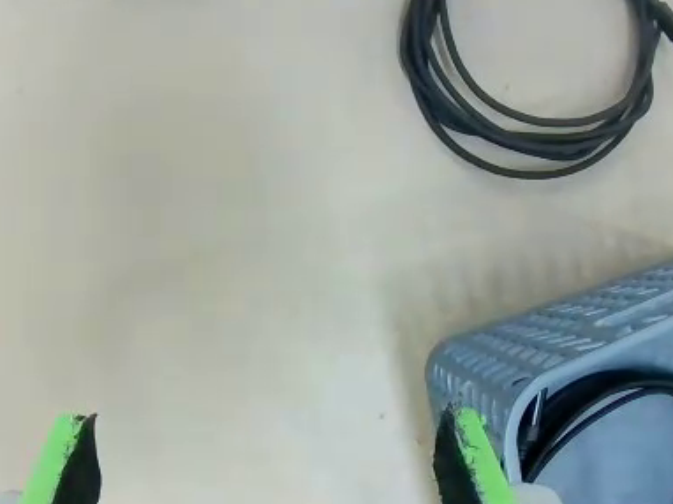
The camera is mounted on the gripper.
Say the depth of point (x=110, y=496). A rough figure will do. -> approx. 12 inches
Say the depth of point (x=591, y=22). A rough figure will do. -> approx. 14 inches
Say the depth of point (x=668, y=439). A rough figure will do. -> approx. 14 inches
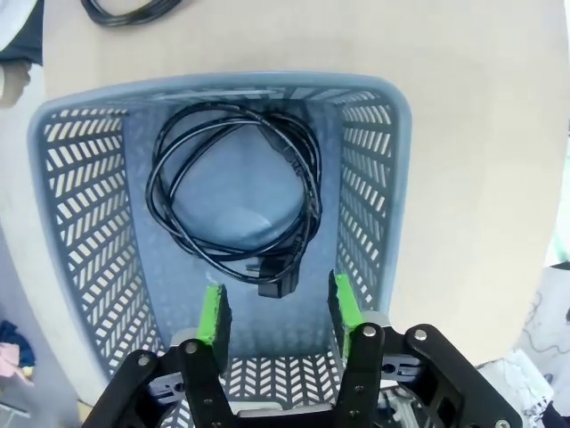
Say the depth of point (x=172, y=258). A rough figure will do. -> approx. 13 inches
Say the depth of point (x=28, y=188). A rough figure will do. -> approx. 46 inches
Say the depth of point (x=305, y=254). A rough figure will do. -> approx. 13 inches
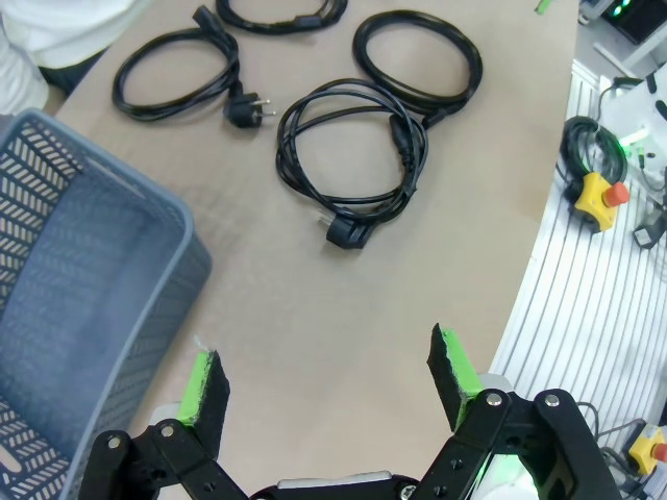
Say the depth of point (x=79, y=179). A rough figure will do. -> approx. 14 inches
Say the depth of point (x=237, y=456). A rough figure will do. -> approx. 13 inches
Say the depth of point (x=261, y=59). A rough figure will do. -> approx. 16 inches
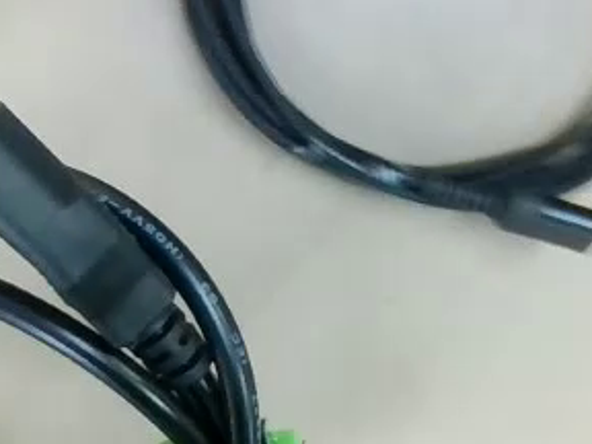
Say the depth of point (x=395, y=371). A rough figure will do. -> approx. 10 inches
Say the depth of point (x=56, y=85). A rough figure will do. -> approx. 9 inches
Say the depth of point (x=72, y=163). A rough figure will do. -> approx. 9 inches
